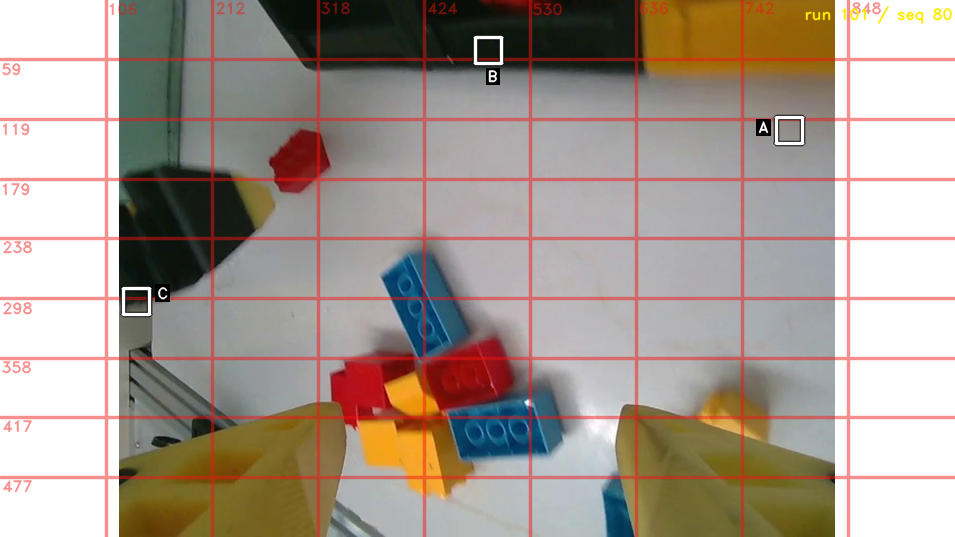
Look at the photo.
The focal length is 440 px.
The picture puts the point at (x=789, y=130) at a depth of 183 mm.
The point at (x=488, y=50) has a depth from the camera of 222 mm.
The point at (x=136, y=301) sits 222 mm from the camera.
